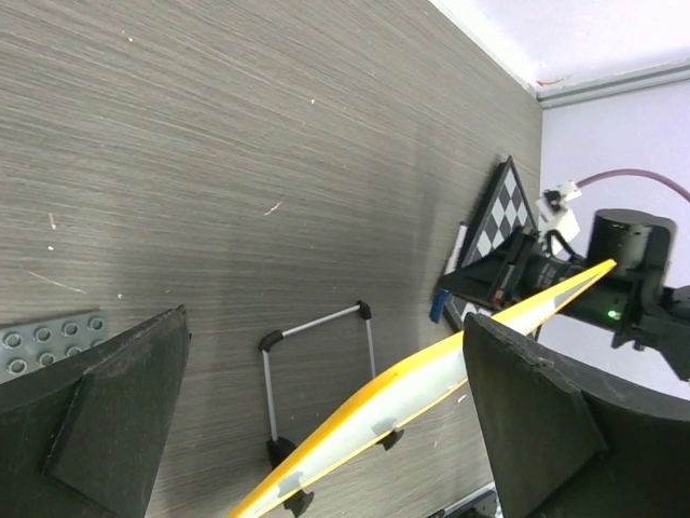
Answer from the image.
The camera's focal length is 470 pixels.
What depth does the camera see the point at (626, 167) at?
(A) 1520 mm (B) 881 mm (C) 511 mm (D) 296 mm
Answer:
B
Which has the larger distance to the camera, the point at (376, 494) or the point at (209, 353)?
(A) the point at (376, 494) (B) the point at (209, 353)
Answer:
A
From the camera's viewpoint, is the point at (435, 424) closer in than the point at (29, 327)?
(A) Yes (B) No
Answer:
B
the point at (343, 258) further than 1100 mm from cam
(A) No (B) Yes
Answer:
A
